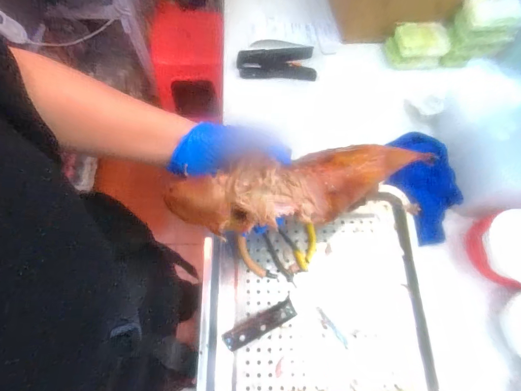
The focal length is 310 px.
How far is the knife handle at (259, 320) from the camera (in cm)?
44.5
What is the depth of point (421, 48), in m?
0.622
